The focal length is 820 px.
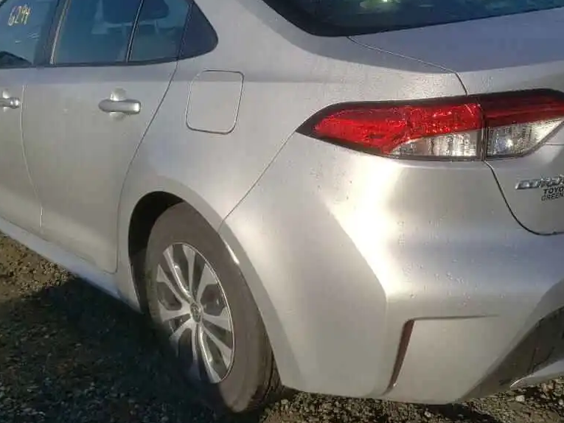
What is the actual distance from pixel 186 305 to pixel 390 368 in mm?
927

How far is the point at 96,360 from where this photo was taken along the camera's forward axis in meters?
3.28

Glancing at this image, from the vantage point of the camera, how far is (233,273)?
2.49 m

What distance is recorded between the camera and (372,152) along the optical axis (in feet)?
6.78

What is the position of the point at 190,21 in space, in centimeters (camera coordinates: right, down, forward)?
(-31, -64, 274)

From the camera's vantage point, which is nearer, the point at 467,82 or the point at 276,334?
the point at 467,82

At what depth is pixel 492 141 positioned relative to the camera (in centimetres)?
203

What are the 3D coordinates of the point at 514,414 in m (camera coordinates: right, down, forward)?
(0.78, 0.68, 2.73)

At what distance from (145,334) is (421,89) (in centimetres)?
189

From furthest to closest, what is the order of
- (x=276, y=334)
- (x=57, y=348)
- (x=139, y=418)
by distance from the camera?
(x=57, y=348) > (x=139, y=418) > (x=276, y=334)

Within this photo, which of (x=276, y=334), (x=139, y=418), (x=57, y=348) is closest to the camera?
(x=276, y=334)

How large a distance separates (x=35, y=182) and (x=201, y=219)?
1.26 m

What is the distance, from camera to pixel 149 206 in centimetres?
286

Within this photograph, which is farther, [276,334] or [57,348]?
[57,348]

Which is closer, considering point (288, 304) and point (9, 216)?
point (288, 304)

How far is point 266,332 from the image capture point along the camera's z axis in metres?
2.47

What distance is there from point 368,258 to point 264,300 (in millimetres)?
415

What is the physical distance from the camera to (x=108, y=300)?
12.6ft

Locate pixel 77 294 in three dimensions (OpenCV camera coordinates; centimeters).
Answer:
(-96, 39, 390)

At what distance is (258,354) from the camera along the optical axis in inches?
98.8

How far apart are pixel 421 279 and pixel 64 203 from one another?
182 cm

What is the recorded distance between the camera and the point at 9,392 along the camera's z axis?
306 centimetres

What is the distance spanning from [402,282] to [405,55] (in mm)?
601
